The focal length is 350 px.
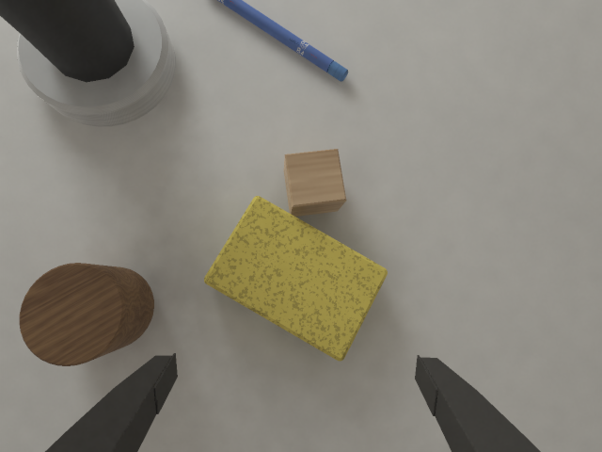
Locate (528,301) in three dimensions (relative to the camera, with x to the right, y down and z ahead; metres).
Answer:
(0.147, 0.049, 0.224)

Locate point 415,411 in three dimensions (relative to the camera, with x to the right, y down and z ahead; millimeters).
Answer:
(69, 112, 208)

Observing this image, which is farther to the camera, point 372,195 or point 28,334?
point 372,195

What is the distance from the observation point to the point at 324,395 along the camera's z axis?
0.21 m

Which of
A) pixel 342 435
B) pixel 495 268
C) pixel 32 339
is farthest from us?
pixel 495 268

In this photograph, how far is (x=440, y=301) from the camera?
220mm

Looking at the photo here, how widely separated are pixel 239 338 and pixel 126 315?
66 mm

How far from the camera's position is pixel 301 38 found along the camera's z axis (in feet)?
0.80

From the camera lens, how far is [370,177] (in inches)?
9.08

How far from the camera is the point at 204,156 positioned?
0.23 metres

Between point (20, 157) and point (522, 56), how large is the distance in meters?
0.35

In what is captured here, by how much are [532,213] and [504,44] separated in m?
0.13

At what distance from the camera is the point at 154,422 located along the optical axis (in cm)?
19.7

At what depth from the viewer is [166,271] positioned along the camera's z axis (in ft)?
0.69

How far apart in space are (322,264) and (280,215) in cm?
3.6

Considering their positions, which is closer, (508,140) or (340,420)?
(340,420)

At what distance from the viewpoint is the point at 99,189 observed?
0.22m
